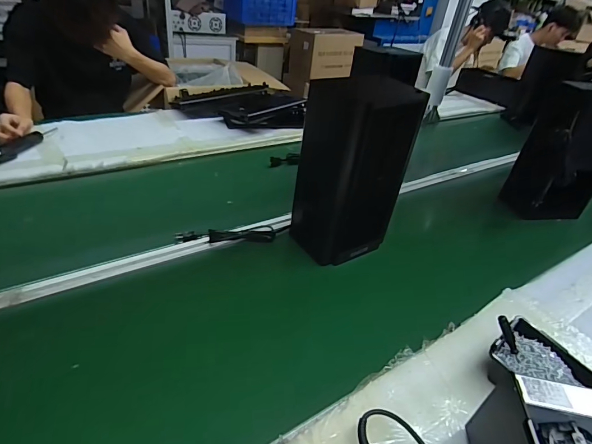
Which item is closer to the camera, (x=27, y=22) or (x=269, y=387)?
(x=269, y=387)

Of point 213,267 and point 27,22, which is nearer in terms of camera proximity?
point 213,267

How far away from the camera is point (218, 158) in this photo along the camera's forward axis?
1.177 meters

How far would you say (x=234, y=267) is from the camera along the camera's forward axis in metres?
0.845

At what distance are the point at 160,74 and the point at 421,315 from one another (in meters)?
1.355

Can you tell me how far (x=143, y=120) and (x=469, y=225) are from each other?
4.468 ft

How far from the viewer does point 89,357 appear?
703 millimetres

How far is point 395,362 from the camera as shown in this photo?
59.2cm

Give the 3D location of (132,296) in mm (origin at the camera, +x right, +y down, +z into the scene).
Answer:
(-334, 152, 764)

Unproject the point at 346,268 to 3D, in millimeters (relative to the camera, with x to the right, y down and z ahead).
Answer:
(109, 101, 812)

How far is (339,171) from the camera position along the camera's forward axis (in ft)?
2.250

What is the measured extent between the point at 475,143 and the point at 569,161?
104.1 centimetres

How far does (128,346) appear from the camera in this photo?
29.42 inches

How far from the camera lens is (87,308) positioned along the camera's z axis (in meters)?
0.707

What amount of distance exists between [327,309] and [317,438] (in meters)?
0.323

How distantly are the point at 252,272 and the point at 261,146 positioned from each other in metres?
0.577

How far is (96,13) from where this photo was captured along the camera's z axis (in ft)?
3.888

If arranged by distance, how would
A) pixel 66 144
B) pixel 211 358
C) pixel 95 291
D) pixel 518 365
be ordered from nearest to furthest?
pixel 518 365
pixel 95 291
pixel 211 358
pixel 66 144

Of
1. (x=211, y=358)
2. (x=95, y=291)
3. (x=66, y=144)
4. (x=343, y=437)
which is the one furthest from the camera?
(x=66, y=144)

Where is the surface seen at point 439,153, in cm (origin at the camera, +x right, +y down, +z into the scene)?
(72.8, -34.8, 189.5)

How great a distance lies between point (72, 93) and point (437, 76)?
1.597 m

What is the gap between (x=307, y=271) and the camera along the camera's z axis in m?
0.817
